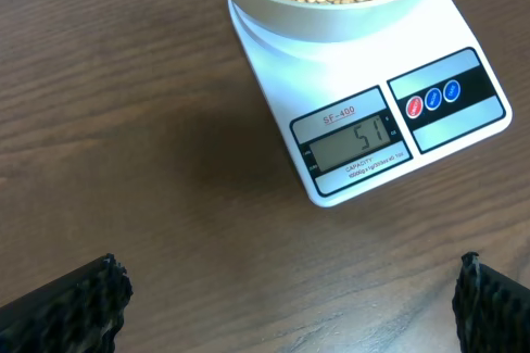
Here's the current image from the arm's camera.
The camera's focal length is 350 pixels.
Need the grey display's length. 51 millimetres
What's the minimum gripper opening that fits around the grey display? 19 millimetres
